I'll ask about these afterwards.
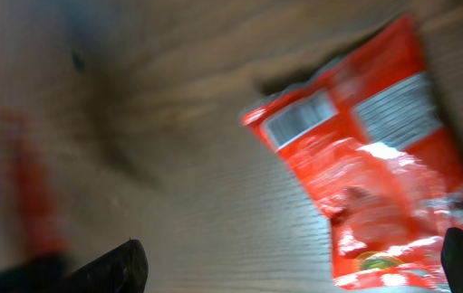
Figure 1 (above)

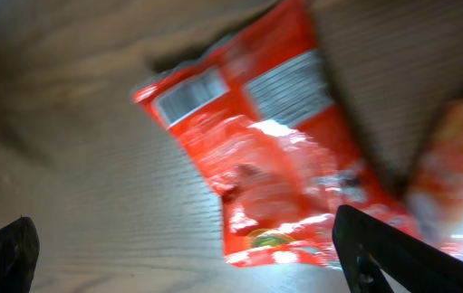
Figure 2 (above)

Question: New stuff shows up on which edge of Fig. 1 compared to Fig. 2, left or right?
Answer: Left.

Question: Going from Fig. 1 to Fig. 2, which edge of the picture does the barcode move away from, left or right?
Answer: Right.

